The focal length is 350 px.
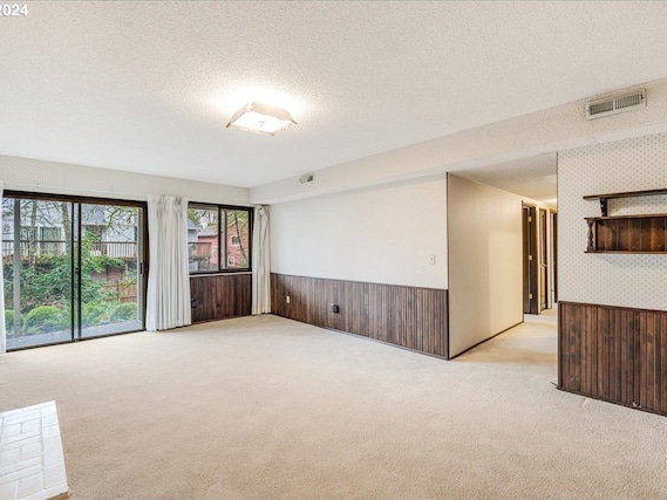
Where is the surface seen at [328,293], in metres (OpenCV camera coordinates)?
(-0.07, 0.72, 5.83)

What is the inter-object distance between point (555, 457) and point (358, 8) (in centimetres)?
286

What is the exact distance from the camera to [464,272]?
14.6ft

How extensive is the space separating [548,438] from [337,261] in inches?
149

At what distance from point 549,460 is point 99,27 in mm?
3641

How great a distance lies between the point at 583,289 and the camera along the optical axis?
3101mm

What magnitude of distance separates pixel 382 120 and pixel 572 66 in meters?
1.53

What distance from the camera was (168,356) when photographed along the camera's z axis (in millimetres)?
4535

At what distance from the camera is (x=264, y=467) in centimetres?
218

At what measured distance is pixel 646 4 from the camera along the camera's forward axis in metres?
1.70

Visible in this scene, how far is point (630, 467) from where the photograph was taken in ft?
6.71

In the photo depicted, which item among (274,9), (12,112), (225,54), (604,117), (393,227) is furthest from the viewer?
(393,227)

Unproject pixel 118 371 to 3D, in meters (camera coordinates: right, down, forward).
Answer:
(-2.37, 1.35, 4.02)

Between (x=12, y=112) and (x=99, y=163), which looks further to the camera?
(x=99, y=163)

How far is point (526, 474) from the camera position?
202 centimetres

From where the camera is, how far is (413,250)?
4538 millimetres

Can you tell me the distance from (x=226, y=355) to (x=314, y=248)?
236 centimetres

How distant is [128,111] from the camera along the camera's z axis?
3203 millimetres

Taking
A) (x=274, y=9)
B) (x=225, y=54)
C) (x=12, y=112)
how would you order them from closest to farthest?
(x=274, y=9) < (x=225, y=54) < (x=12, y=112)

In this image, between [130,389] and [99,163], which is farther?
[99,163]

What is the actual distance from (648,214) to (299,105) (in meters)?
2.95

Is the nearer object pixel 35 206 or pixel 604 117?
pixel 604 117

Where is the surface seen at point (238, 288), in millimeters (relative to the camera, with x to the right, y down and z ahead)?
(-1871, 767, 7079)
